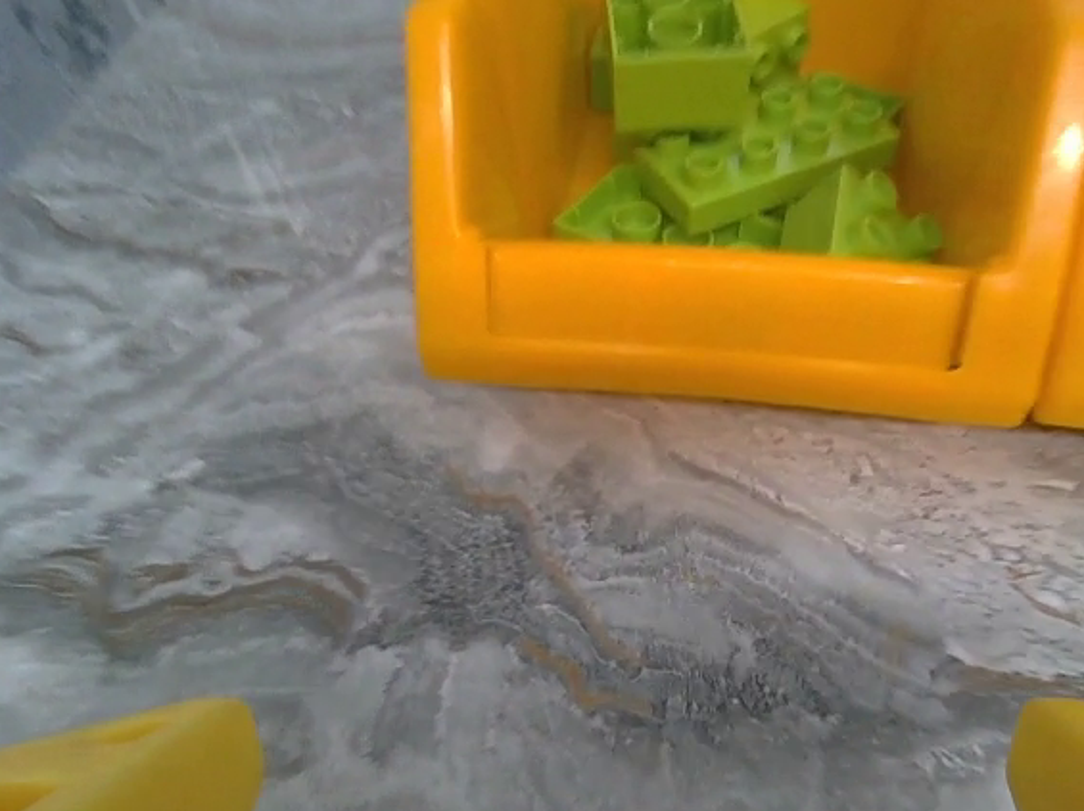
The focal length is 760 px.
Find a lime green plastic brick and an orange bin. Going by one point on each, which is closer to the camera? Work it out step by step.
Lime green plastic brick: pixel (810, 125), depth ≈ 19.5 cm
Orange bin: pixel (1002, 77), depth ≈ 14.4 cm
Depths: 14.4 < 19.5
Answer: orange bin
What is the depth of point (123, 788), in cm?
7.1
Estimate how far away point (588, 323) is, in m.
0.147
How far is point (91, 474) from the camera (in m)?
0.174
